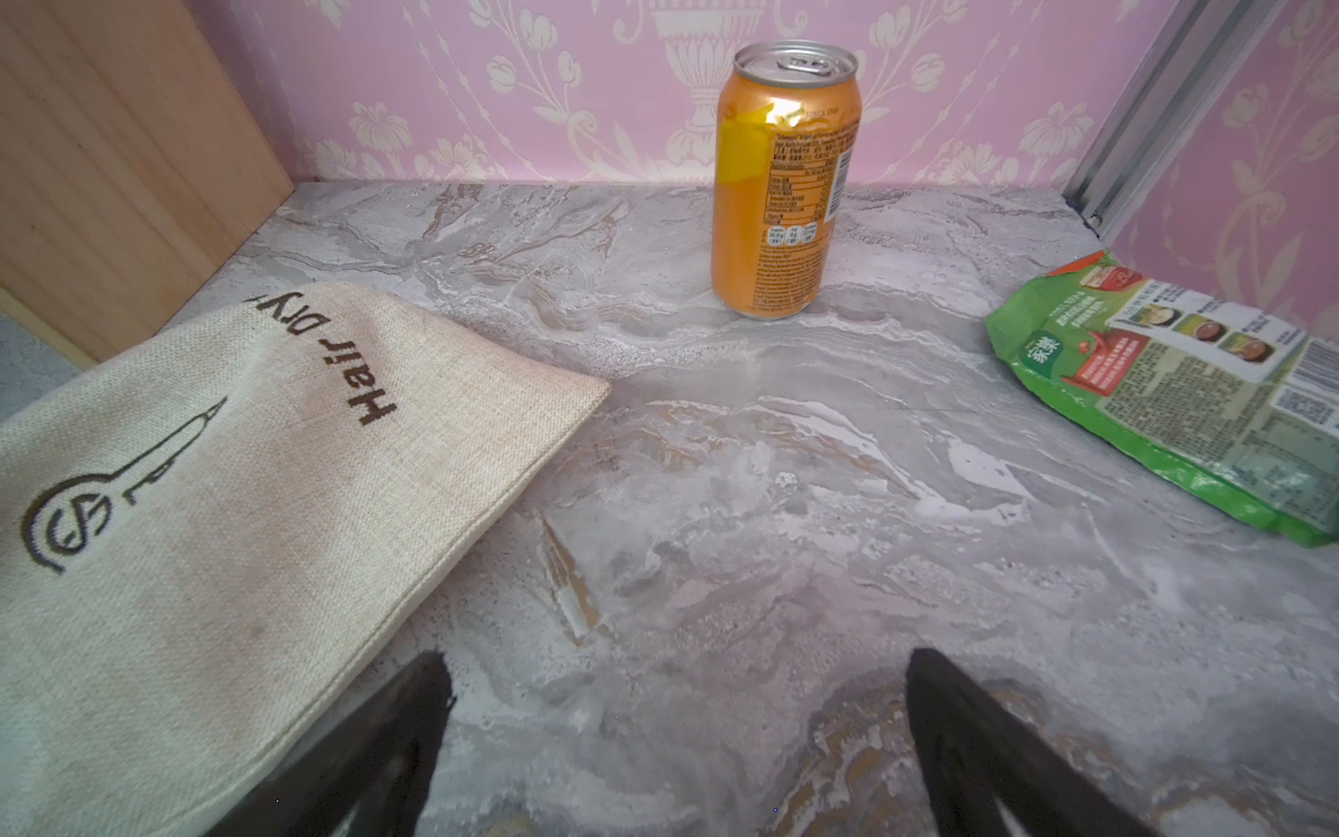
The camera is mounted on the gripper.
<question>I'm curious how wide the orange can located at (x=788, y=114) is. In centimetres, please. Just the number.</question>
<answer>6.0</answer>
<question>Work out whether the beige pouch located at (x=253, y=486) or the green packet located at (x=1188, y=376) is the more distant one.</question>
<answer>green packet</answer>
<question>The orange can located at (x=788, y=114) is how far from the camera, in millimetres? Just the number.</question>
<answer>195</answer>
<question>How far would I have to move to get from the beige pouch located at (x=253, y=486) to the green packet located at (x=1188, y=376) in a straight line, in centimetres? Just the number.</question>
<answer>37.1</answer>
